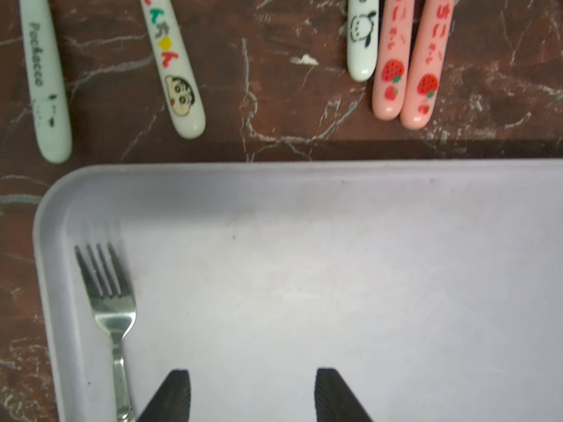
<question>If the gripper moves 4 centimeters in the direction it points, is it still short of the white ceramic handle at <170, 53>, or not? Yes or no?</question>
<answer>Yes</answer>
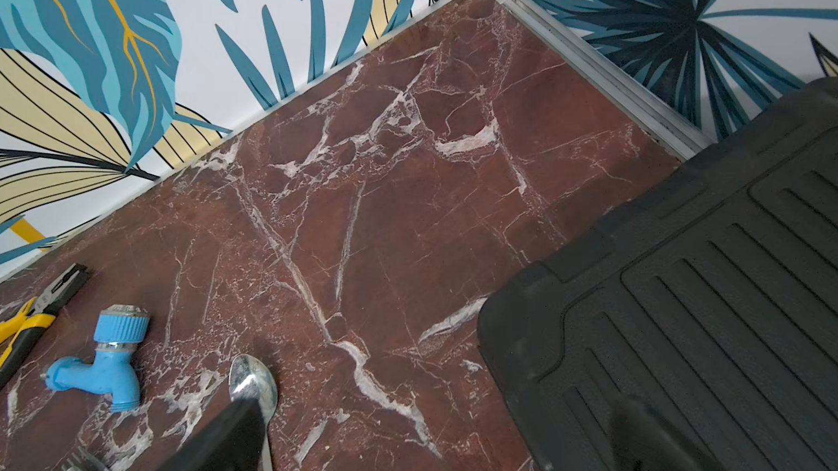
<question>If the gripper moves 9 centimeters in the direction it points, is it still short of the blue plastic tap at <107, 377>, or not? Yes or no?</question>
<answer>Yes</answer>
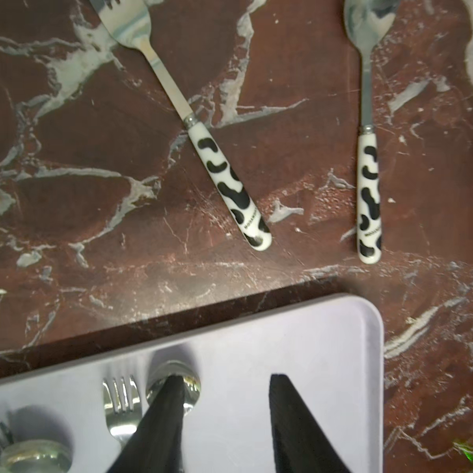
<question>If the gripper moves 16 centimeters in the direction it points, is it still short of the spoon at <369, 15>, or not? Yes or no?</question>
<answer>No</answer>
